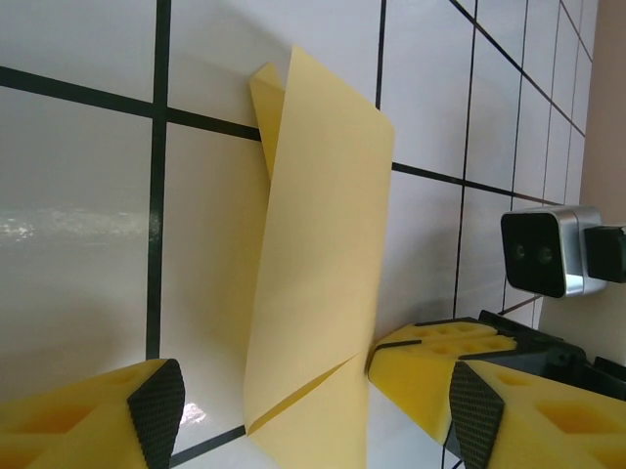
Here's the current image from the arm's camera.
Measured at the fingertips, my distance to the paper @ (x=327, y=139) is eight centimetres.
